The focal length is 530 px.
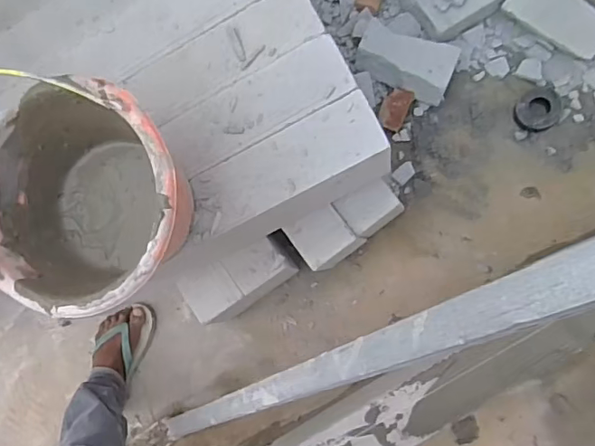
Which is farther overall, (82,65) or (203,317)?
(203,317)

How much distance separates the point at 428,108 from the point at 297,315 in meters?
0.514

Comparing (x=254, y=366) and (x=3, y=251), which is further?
(x=254, y=366)

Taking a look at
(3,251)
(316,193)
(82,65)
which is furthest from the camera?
(316,193)

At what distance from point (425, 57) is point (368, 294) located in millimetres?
494

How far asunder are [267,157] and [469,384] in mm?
499

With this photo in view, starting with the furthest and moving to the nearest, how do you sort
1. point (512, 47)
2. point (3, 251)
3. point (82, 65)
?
point (512, 47), point (82, 65), point (3, 251)

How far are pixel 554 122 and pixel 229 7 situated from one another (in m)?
0.679

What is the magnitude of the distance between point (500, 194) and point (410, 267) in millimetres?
234

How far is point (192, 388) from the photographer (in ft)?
3.726

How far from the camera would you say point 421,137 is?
44.42 inches

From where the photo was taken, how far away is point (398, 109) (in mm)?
1119

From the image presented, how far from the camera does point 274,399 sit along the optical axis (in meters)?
0.649

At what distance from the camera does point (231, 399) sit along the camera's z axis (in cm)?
76.8

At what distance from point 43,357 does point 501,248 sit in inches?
40.77

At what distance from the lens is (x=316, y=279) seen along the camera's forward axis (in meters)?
1.127

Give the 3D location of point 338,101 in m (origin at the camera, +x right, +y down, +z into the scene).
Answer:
(0.056, -0.172, 0.767)

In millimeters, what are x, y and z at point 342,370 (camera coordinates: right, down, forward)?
(43, 147, 520)

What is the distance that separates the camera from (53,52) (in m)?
0.828

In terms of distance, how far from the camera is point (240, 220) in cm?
77.5

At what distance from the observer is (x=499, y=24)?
1.108 m

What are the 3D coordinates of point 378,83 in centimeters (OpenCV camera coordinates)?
(16.5, -28.8, 112.6)

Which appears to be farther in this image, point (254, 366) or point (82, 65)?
point (254, 366)
